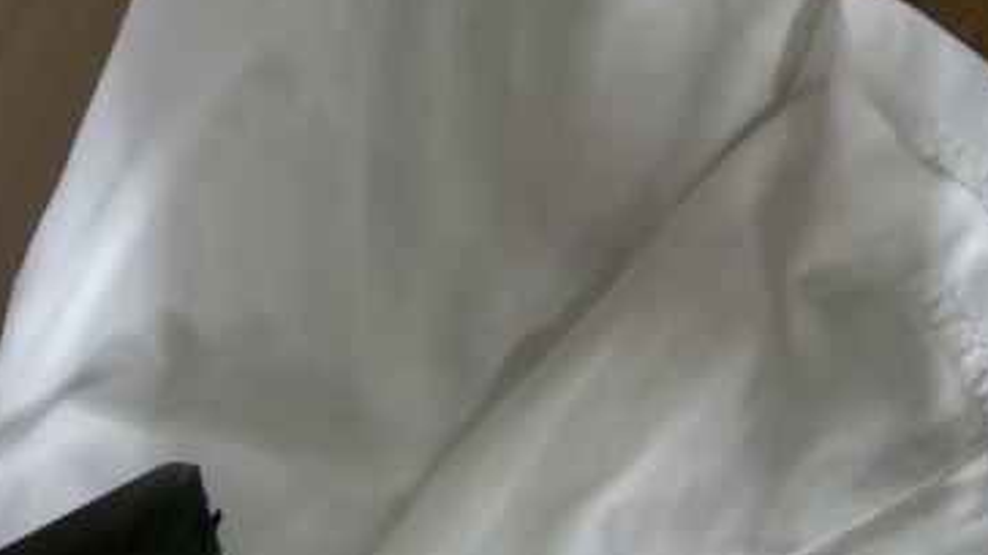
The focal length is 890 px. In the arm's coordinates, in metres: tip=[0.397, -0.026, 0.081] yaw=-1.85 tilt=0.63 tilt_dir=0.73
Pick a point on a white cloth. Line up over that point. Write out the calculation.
White cloth: pixel (630, 306)
Going straight down, the gripper lands at: (873, 329)
Error right in the image: about -0.055 m
Error up in the image: about -0.002 m
Image right, in the arm's axes = (cos(yaw), sin(yaw)) = (cos(-1.85), sin(-1.85)) = (-0.276, -0.961)
Image up, in the arm's axes = (-sin(yaw), cos(yaw)) = (0.961, -0.276)
Move = error right * image right + error up * image up = -0.055 * (-0.276, -0.961) + (-0.002) * (0.961, -0.276) = (0.013, 0.053) m
Goal = tip + move = (0.397, -0.026) + (0.013, 0.053) = (0.410, 0.027) m
Length of the move = sqrt(0.013^2 + 0.053^2) = 0.055 m
Lined up before moving (within 0.02 m)? 0.055 >= 0.02, so no
